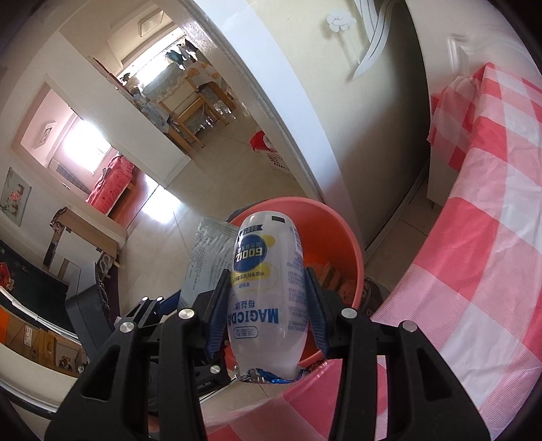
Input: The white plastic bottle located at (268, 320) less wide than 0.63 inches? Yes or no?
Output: no
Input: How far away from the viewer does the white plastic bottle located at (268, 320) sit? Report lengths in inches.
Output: 3.4 inches
